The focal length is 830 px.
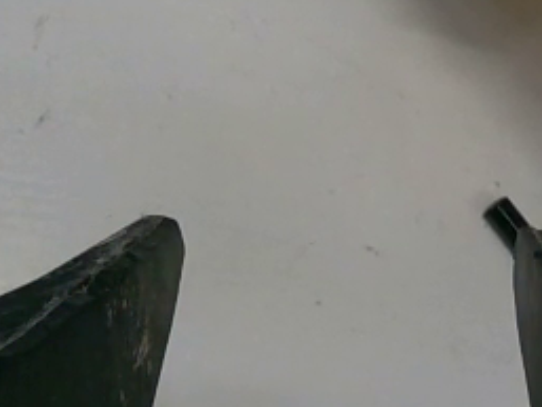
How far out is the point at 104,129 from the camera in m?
0.326

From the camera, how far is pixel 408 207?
1.195ft

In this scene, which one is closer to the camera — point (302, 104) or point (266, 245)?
point (266, 245)

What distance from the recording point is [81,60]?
1.082ft

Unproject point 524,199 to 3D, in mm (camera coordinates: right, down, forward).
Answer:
(121, -2, 387)

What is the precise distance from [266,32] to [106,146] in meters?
0.088

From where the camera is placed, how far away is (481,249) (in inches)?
14.63

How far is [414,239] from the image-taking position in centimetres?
36.1

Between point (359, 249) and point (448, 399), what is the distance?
73 millimetres

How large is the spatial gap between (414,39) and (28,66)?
17.5cm

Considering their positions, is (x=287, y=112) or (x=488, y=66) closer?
(x=287, y=112)

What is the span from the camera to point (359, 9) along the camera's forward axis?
0.382 metres

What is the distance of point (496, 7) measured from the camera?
1.354 ft

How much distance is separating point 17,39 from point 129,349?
0.226 metres

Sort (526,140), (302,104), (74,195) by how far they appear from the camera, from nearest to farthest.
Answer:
1. (74,195)
2. (302,104)
3. (526,140)

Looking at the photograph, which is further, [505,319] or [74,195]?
[505,319]

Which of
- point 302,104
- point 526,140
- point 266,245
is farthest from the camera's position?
point 526,140

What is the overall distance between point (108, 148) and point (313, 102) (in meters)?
0.090

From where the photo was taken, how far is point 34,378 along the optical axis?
0.096m

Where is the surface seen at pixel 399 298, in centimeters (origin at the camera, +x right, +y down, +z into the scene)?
(5.5, 4.0, 35.1)

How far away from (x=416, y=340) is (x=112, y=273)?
0.812 feet

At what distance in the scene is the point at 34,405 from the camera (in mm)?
96

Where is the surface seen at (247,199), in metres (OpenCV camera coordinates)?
(-0.009, -0.002, 0.339)
